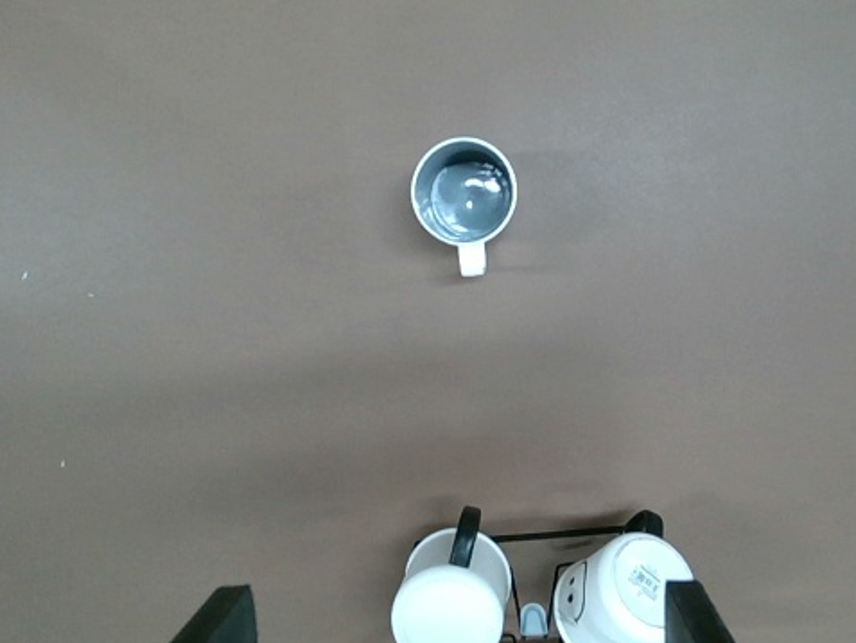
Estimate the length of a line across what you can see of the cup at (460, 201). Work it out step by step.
Actual size ~ 9.3 cm
Edge pixels: (412, 178), (506, 224)
Size in pixels = sqrt((506 - 412)**2 + (224 - 178)**2) = 105 px
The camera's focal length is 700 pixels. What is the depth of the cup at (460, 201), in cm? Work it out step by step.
Depth = focal length * actual size / size in pixels = 700 * 9.3 / 105 = 62.0 cm
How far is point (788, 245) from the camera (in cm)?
63.4
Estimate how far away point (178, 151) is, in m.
0.634
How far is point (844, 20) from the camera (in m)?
0.604
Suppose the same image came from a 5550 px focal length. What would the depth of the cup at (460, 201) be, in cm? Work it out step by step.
Depth = focal length * actual size / size in pixels = 5550 * 9.3 / 105 = 491.6 cm
